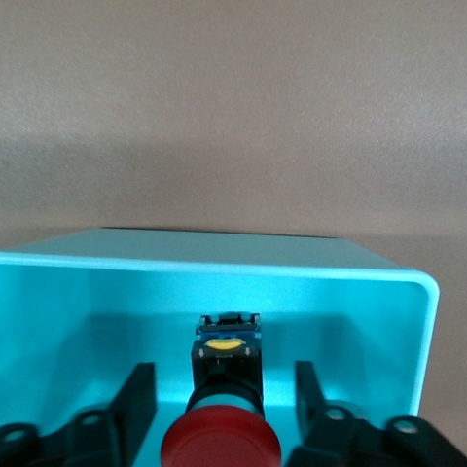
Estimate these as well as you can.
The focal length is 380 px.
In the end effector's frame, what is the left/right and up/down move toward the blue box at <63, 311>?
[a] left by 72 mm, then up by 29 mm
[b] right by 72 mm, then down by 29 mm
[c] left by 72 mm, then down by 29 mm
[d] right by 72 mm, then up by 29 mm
[a]
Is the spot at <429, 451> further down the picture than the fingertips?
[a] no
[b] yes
[b]
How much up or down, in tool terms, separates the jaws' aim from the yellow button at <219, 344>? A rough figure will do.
Up by 20 mm
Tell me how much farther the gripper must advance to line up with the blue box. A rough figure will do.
5 mm
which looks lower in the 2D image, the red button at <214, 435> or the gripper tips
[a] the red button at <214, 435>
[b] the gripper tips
[a]
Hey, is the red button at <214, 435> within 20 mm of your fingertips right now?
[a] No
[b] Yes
[a]
